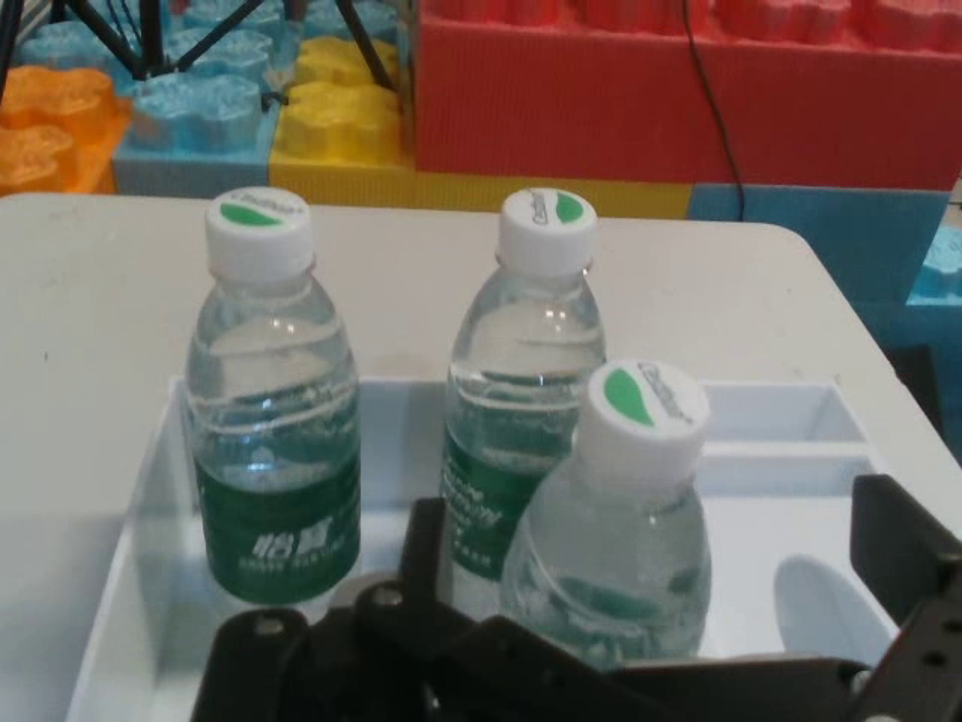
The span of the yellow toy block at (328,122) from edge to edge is 128 mm.
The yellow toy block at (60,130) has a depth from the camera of 858 mm.
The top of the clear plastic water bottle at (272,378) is 188 mm above the table.
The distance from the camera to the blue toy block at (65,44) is 1029 mm.
